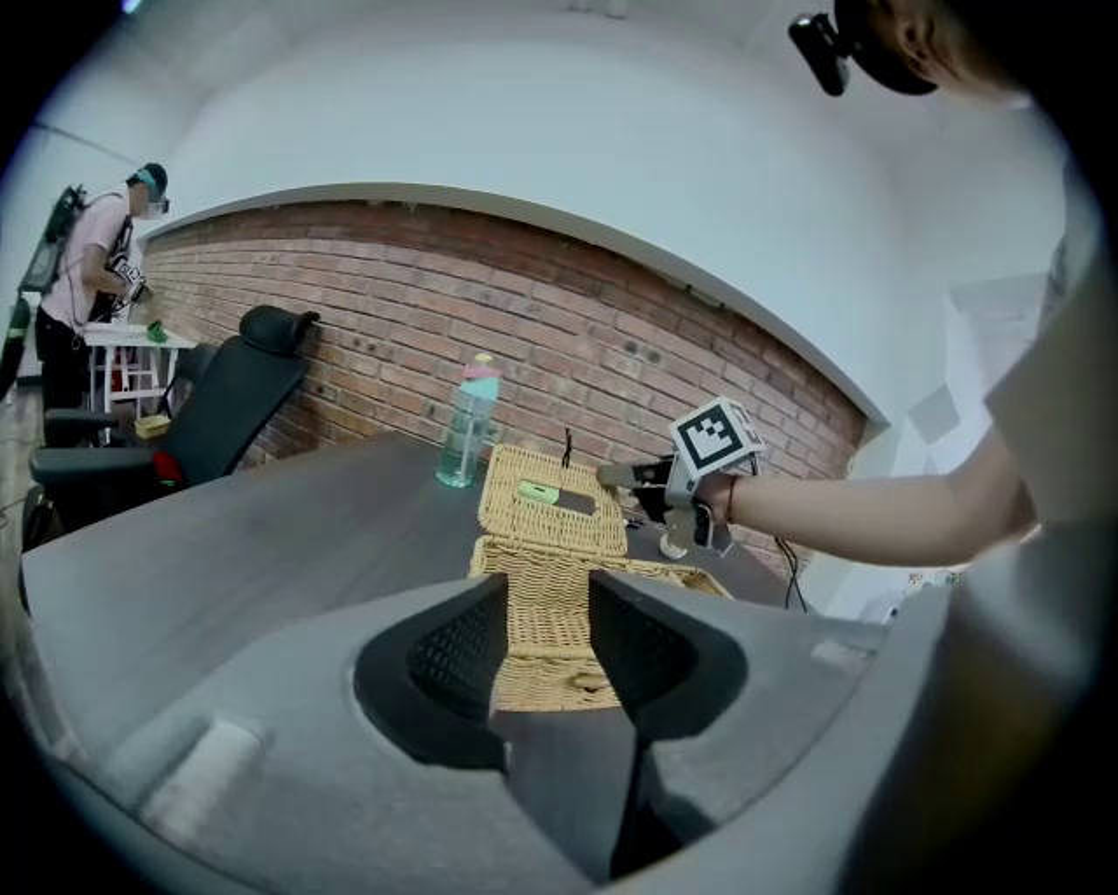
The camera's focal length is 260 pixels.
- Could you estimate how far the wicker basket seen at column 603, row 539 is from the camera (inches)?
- 11.9in
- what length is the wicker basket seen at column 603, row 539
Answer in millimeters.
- 178mm
